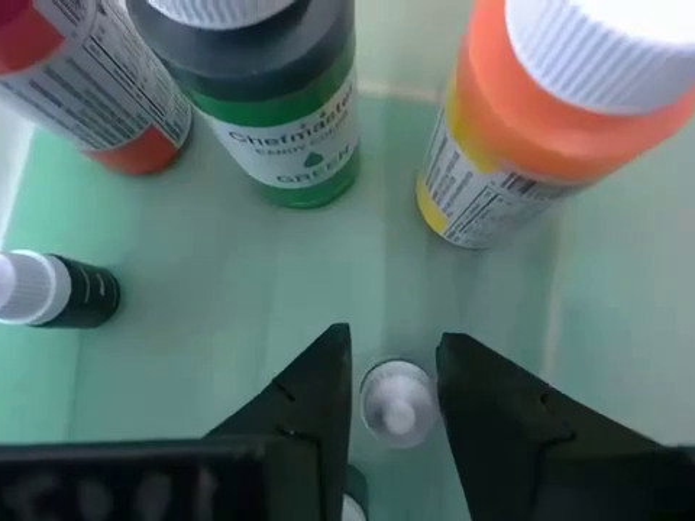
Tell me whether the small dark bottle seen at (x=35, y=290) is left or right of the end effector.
Left.

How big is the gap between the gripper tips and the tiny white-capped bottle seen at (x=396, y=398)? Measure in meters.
Approx. 0.019 m.

